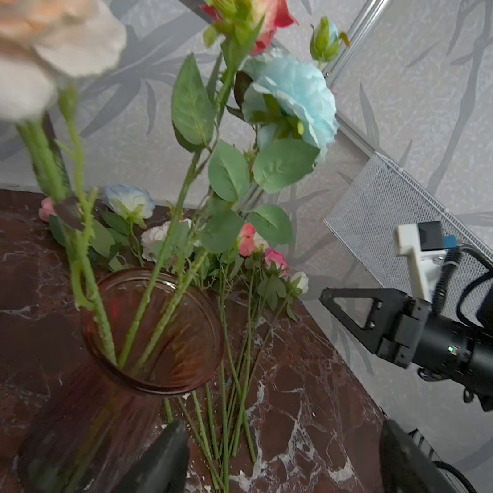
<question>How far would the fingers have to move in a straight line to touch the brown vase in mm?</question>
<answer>My estimate: 206 mm.</answer>
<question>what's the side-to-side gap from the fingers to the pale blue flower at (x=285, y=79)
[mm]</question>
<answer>Estimate: 2 mm right.</answer>
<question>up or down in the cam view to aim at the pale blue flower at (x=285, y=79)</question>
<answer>Up, in the camera frame.</answer>
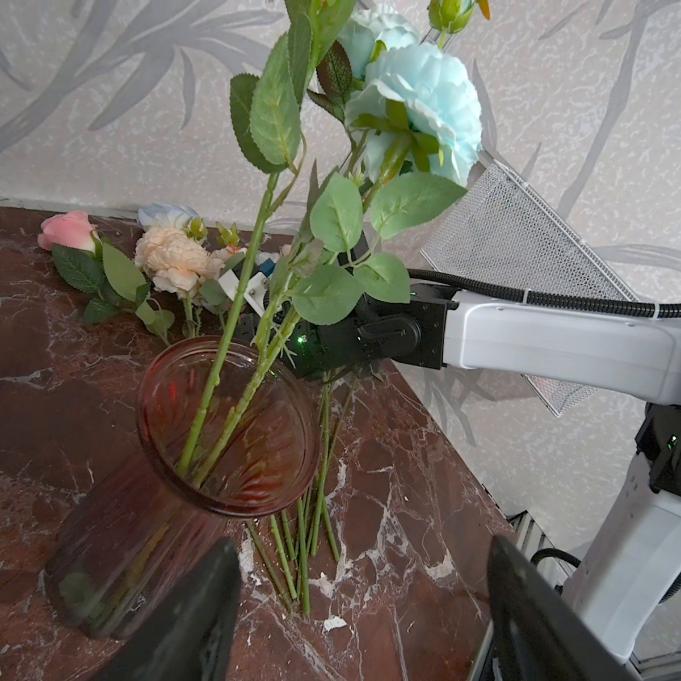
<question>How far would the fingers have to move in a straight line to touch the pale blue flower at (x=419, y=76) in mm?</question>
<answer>My estimate: 191 mm.</answer>
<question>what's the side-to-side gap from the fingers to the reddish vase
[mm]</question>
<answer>Estimate: 121 mm left.</answer>
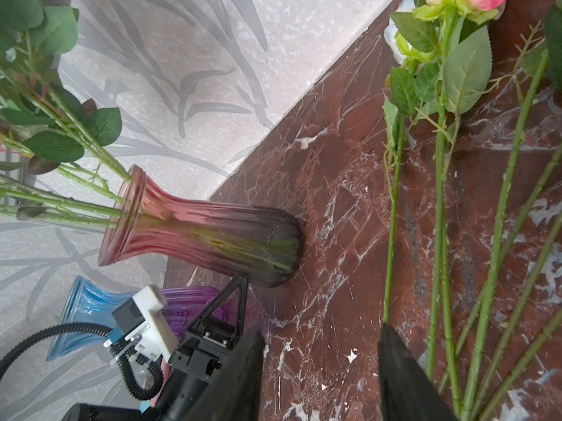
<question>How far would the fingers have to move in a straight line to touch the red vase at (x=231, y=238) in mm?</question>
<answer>My estimate: 267 mm.</answer>
